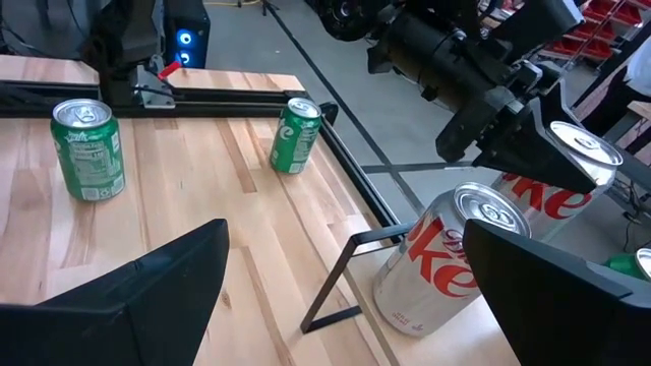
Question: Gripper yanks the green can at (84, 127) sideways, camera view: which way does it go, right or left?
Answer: right

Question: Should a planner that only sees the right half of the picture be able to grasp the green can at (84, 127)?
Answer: no

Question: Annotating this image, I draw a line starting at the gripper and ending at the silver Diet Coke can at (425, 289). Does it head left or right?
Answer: right

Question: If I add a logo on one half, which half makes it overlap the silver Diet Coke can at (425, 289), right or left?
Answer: right

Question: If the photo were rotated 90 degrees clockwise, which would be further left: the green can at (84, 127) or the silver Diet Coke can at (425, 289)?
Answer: the silver Diet Coke can

